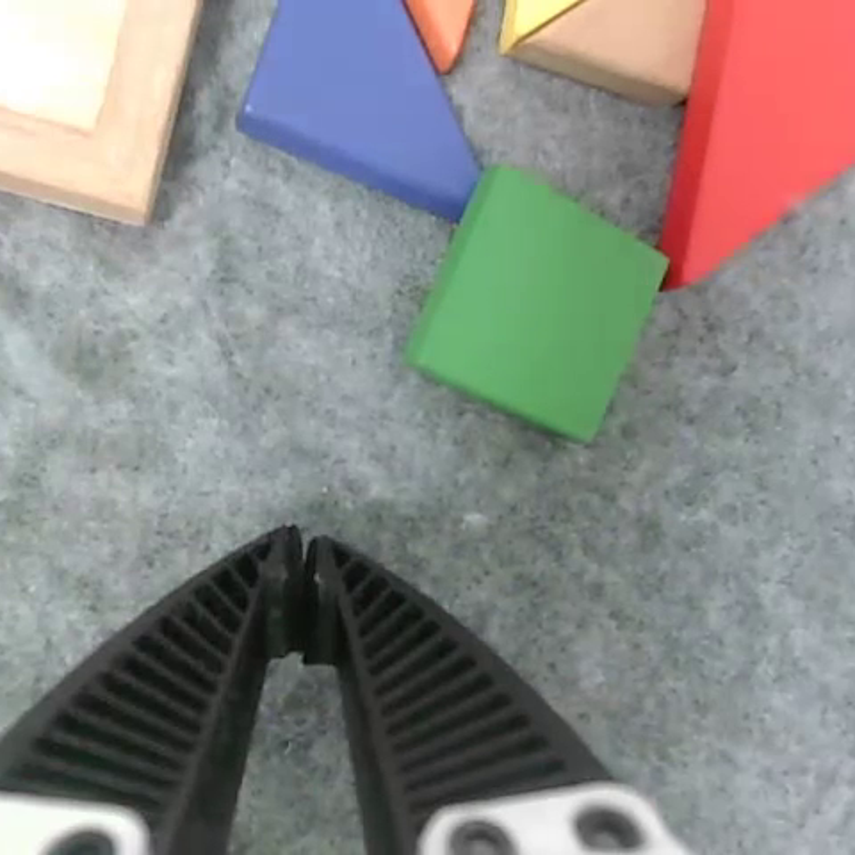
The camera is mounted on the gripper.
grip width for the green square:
34 mm
